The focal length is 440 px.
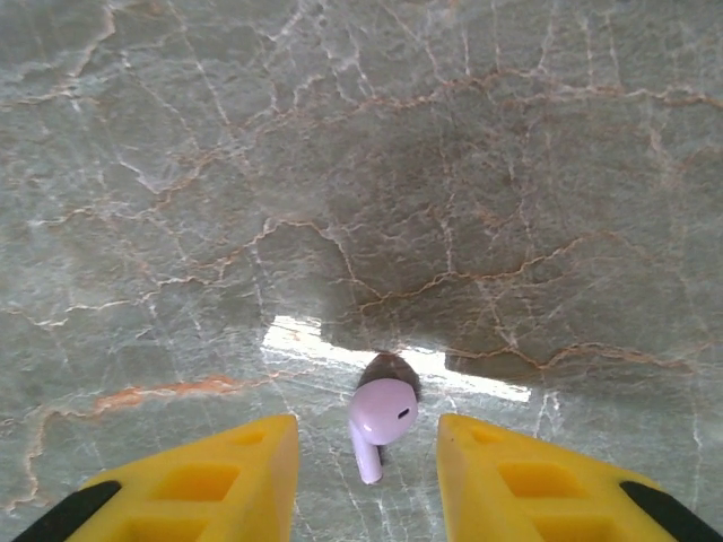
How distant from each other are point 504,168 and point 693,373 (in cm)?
6.2

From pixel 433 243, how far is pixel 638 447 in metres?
0.069

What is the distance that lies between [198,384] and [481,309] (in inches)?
3.26

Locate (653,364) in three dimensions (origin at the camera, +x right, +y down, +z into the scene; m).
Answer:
(0.064, 0.022, 0.097)

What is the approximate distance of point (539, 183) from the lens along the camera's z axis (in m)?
0.091

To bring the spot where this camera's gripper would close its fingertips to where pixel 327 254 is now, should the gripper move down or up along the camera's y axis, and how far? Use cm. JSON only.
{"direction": "up", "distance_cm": 3.8}

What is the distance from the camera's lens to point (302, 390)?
0.120 meters

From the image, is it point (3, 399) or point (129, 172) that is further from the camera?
point (3, 399)

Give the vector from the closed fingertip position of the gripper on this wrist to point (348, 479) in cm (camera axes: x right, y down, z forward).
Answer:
(-0.5, 2.5, 3.2)

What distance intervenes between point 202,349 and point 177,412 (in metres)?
0.025

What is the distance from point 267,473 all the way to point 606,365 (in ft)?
0.254

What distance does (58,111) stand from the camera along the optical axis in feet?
0.362

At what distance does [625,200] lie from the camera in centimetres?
8.9

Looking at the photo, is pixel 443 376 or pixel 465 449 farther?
pixel 443 376

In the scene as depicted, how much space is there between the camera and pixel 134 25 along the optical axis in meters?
0.099

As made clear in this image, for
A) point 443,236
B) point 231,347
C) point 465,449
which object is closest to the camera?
point 465,449

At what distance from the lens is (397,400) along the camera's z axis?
0.105m

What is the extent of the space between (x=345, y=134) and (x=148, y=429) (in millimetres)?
110

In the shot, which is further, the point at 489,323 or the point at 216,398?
the point at 216,398

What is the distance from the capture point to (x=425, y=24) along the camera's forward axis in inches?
3.42

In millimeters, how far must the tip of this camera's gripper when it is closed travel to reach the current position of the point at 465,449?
27

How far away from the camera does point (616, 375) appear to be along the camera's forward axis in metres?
0.100

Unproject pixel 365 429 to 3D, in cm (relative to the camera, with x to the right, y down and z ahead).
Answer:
(0.0, 3.9, 10.5)

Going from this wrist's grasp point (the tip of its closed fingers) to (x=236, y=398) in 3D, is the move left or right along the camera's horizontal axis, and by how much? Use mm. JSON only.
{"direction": "left", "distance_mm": 37}

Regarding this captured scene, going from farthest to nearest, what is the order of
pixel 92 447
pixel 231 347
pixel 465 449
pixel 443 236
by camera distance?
1. pixel 92 447
2. pixel 231 347
3. pixel 443 236
4. pixel 465 449

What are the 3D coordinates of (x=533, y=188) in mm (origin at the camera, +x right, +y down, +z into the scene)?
(35, -17, 92)

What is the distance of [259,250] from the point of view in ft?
0.360
